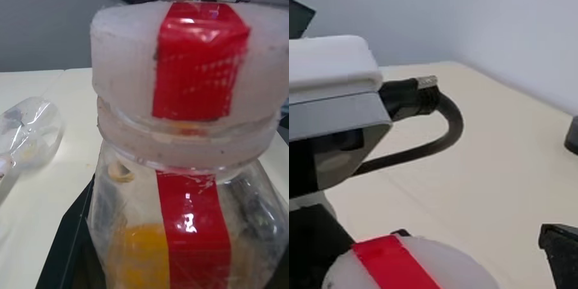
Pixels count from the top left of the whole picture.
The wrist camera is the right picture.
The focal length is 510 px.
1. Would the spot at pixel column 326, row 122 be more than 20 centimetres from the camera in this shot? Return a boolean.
false
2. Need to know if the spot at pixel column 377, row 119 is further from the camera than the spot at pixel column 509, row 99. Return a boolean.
false
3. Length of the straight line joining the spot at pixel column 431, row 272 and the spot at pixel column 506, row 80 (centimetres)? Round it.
approx. 75 centimetres
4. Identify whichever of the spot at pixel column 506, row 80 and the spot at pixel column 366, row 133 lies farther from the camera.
the spot at pixel column 506, row 80
